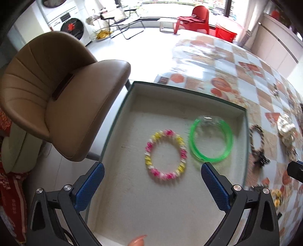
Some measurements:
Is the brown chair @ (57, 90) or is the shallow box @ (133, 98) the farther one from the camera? the brown chair
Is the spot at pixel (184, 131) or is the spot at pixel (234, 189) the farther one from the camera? the spot at pixel (184, 131)
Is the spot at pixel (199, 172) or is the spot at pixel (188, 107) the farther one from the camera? the spot at pixel (188, 107)
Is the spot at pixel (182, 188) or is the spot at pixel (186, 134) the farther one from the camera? the spot at pixel (186, 134)
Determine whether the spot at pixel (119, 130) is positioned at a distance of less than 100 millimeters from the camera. no
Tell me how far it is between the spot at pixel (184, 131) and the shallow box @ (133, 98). 105 millimeters
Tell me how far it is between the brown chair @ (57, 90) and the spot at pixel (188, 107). 643 millimeters
